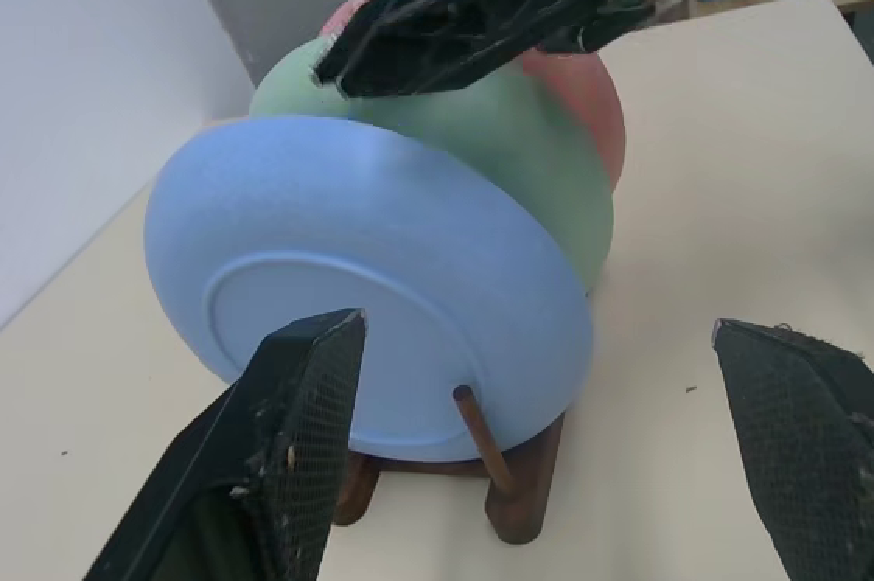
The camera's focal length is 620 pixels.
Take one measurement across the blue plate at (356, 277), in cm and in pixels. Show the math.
Real size ~ 16.2 cm
Opposite edges: (160, 172), (576, 395)
Size in pixels = sqrt((576 - 160)**2 + (395 - 172)**2) = 472 px
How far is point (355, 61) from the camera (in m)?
0.144
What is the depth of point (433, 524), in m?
0.291
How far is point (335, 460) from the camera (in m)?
0.085
